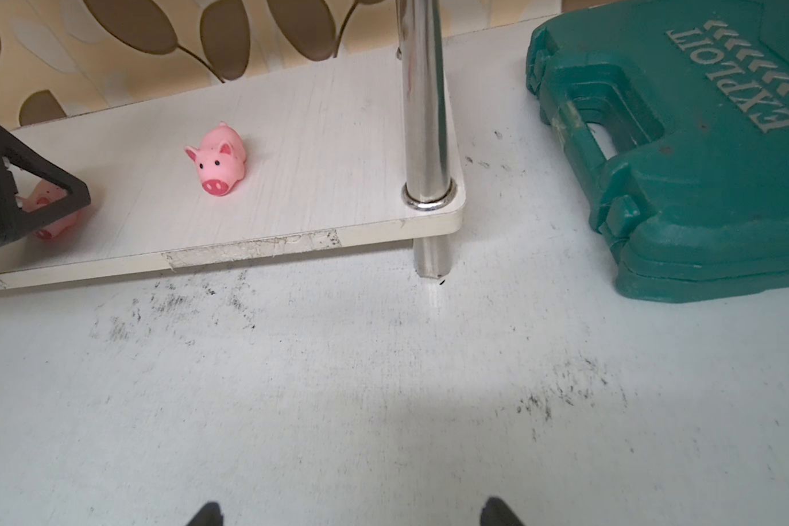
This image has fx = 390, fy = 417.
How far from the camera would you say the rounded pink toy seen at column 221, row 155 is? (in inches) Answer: 10.6 in
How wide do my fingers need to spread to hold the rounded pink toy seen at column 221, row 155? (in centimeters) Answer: 3.8 cm
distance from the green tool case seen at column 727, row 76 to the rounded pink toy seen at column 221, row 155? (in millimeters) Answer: 319 mm
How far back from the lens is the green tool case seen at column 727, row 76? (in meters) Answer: 0.231 m
